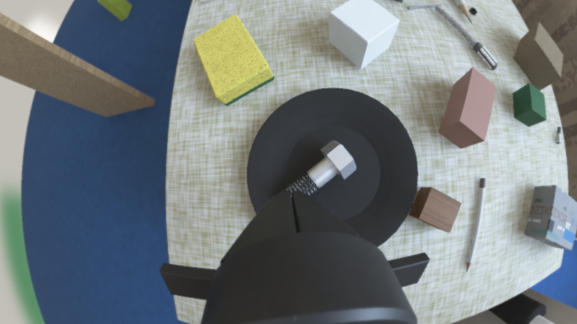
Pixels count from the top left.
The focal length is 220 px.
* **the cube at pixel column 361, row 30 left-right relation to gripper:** right
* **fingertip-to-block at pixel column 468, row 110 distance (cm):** 19.3
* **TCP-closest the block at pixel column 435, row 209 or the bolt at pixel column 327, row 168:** bolt
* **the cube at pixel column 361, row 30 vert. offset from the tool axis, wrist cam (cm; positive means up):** +12.9
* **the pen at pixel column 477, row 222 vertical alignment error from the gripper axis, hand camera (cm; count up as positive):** -5.6
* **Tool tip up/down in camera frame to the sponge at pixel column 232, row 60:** up
